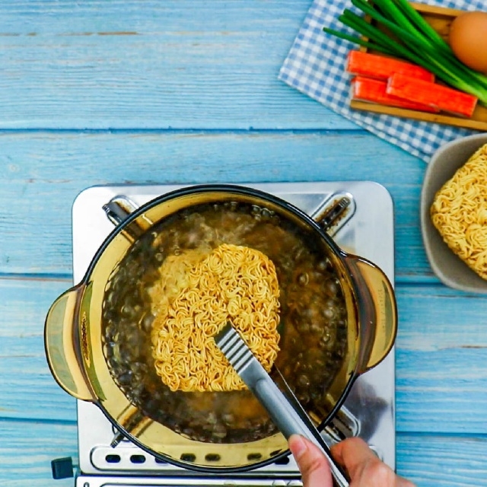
For the black pot rim, the width is 8.7 inches.
To fit around the crab stick at 383,66, the fingers should spread 0.8 inches.
The estimated width of the amber glass pot at 218,419 is 11.3 inches.
Between the crab stick at 383,66 and the dried noodle at 210,313, the distance is 10.9 inches.
The dried noodle at 210,313 measures 4.5 inches across.
